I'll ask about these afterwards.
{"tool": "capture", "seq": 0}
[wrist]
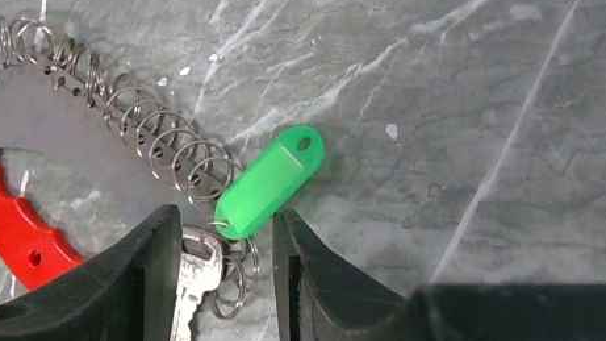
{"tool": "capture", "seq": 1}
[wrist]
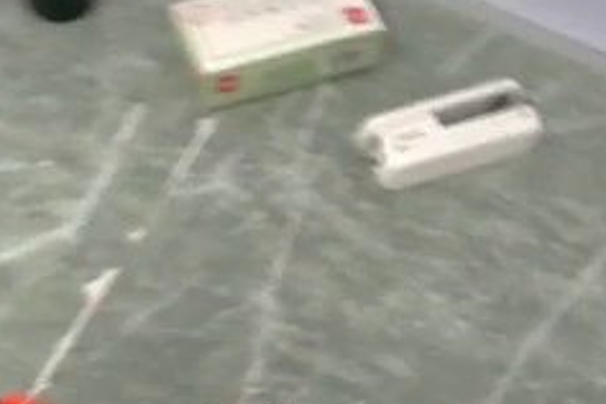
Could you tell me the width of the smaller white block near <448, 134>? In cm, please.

4.3 cm

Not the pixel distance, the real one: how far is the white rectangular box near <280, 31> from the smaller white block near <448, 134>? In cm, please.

11.3 cm

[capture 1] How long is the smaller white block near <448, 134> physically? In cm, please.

10.4 cm

